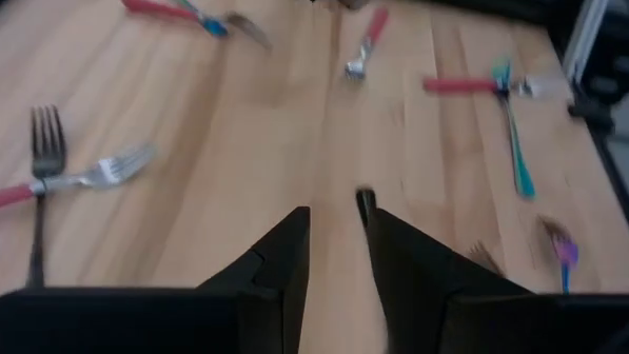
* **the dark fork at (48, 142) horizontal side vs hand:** Left
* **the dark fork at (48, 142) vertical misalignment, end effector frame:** Down by 0.028 m
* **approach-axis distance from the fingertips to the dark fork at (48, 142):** 0.199 m
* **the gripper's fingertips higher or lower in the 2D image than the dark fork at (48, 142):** Lower
